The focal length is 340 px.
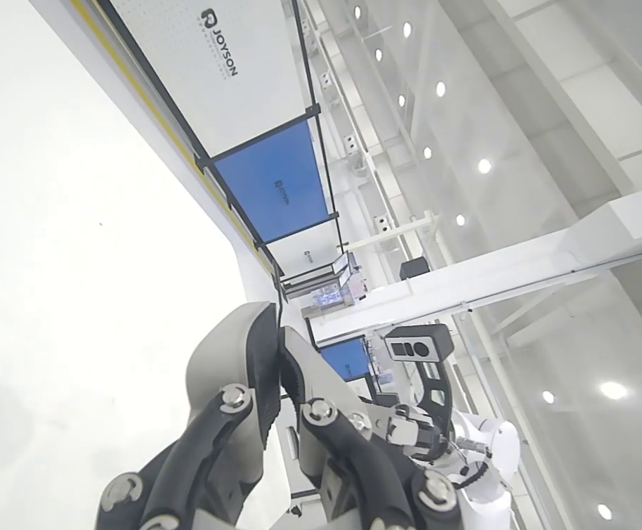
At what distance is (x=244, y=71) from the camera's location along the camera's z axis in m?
2.281

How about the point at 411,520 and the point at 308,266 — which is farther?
the point at 308,266

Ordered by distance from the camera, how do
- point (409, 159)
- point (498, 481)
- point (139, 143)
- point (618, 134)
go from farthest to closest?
point (409, 159), point (618, 134), point (139, 143), point (498, 481)

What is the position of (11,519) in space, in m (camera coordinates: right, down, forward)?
(-0.166, 0.134, 0.125)

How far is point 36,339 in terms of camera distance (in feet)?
0.616

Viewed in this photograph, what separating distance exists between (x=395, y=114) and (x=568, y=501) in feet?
18.455

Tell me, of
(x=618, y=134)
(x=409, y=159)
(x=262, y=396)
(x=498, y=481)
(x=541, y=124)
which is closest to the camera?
(x=262, y=396)

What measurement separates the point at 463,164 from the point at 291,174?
251.3 centimetres

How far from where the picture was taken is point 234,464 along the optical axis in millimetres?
81

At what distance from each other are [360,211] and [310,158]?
7.144ft

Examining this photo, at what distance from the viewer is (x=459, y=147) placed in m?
4.595

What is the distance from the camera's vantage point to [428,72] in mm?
4847

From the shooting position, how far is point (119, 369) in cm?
25.3

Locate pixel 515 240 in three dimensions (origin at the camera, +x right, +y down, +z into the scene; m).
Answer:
(2.139, -0.240, 3.998)

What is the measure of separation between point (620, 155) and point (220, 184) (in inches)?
127.03

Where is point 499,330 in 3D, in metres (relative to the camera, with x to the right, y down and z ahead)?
(2.329, 0.884, 4.478)

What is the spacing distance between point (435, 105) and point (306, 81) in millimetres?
2872

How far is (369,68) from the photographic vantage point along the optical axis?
5727 mm

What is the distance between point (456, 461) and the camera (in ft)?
1.044

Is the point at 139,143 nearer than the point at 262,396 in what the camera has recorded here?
No

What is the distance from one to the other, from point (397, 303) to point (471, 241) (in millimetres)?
1701

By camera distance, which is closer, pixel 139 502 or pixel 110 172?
pixel 139 502

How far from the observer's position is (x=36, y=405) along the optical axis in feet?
0.548
